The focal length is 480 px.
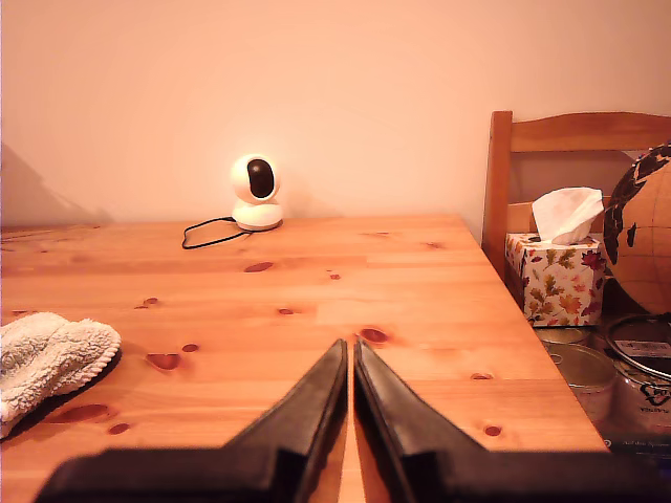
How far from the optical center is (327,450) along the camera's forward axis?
3.61 inches

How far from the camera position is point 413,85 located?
0.766m

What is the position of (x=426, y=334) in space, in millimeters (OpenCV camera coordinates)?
(87, 87, 492)

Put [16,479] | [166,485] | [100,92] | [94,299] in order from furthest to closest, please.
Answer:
[100,92]
[94,299]
[16,479]
[166,485]

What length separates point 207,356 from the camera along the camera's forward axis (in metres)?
0.456

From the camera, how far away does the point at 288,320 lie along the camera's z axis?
0.524 m

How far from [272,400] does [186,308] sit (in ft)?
0.660

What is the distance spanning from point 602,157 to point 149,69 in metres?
0.748

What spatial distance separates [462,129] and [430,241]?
199 mm

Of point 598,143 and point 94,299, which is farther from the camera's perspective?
point 598,143

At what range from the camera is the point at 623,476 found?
5.4 cm

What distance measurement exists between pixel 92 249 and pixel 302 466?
743mm

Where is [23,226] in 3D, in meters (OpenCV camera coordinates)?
(-0.539, -0.041, 0.813)

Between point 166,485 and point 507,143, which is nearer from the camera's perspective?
point 166,485

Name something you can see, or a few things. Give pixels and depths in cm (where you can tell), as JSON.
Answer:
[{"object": "globe", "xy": [642, 224]}, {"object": "chair", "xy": [583, 134], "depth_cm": 77.6}]

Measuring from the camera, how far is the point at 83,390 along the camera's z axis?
40.7 centimetres

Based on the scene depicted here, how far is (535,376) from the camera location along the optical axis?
0.431m

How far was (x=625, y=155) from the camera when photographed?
80.2 centimetres
